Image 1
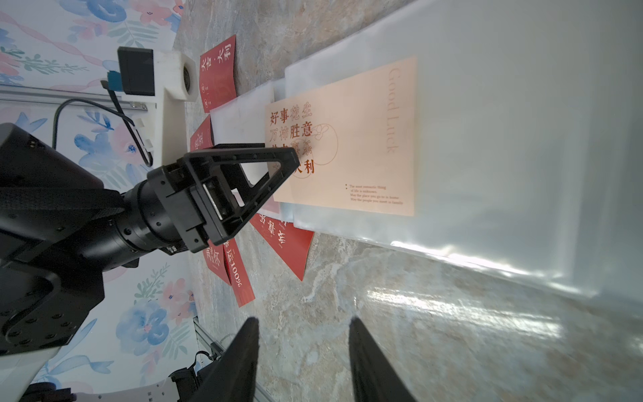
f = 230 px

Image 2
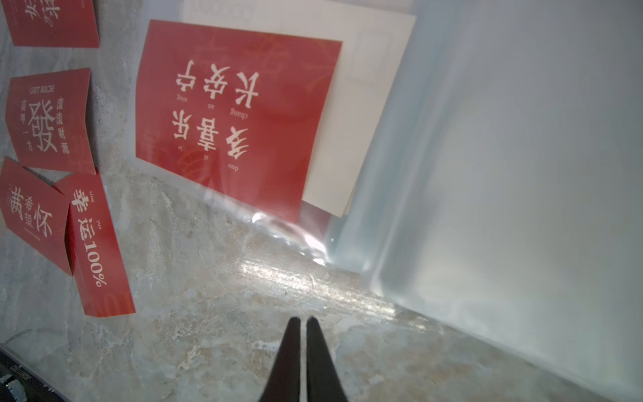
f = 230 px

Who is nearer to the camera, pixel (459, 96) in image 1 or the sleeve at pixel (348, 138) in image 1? Pixel (459, 96) in image 1
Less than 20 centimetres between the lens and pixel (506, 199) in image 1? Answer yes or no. Yes
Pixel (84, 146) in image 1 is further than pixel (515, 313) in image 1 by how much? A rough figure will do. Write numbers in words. Fifty-six centimetres
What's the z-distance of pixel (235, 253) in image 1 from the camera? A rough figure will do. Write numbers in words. Forty-two centimetres
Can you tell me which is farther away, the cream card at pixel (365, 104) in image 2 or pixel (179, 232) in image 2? Pixel (179, 232) in image 2
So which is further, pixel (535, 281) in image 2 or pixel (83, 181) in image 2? Pixel (83, 181) in image 2
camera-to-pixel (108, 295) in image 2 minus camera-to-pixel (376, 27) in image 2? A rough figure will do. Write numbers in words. Thirteen centimetres
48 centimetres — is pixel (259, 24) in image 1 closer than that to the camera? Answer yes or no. Yes
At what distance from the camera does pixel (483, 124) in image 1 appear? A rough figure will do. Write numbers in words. Twelve centimetres
